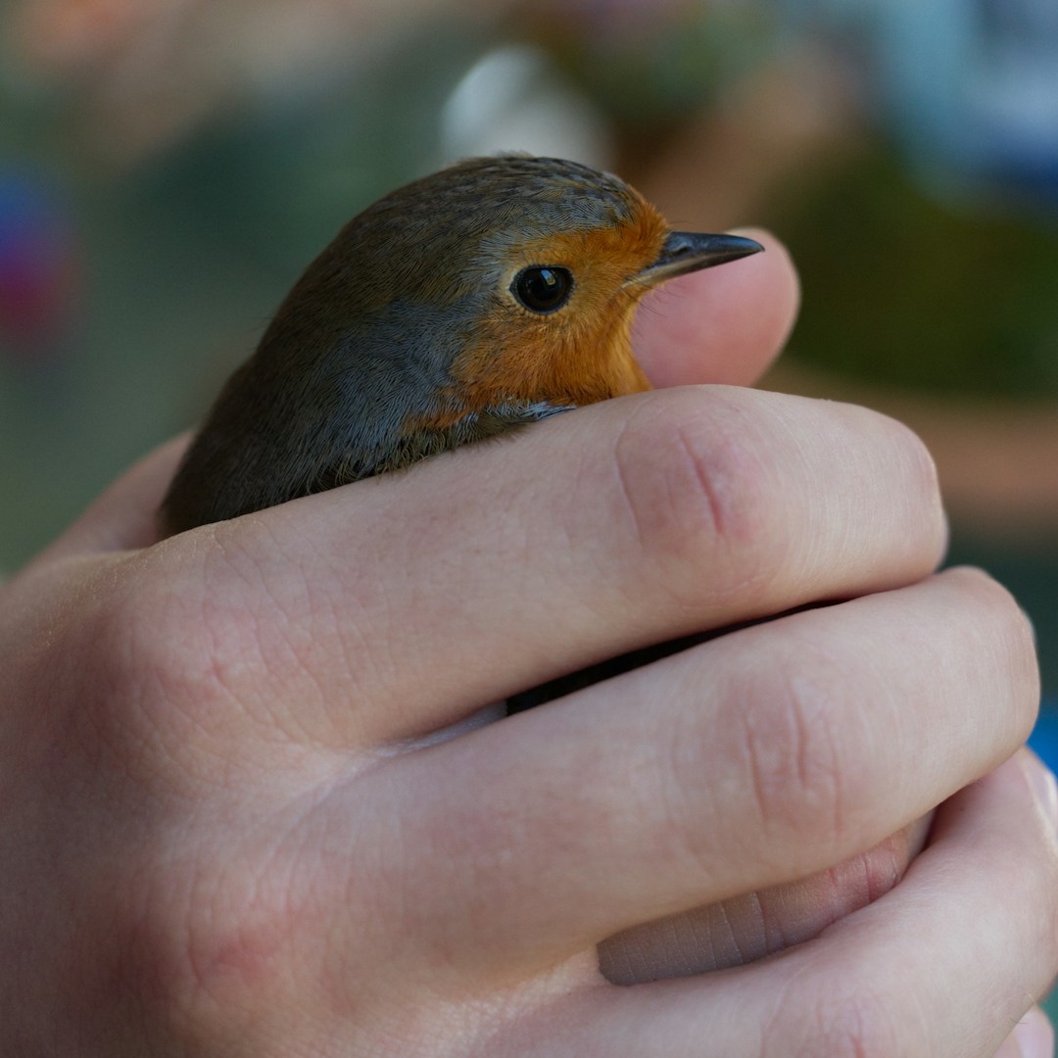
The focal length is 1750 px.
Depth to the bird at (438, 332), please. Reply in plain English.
Maybe 153 mm.
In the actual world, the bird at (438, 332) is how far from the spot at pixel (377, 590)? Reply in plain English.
I'd say 33 mm.
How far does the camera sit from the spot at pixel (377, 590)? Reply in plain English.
Somewhere near 129 mm.
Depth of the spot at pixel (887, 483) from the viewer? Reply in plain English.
Somewhere near 141 mm.
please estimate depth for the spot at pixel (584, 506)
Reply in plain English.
The camera is 130 mm from the spot at pixel (584, 506).
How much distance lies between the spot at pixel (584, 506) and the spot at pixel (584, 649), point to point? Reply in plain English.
Somewhere around 11 mm.
